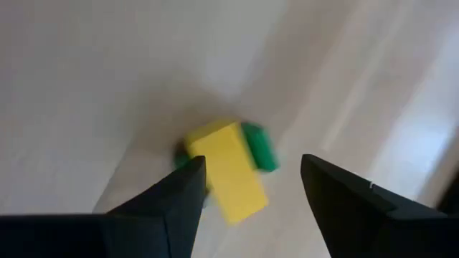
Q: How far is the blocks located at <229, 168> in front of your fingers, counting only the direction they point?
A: About 2.6 centimetres, forward only.
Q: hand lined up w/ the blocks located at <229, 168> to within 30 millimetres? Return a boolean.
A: True
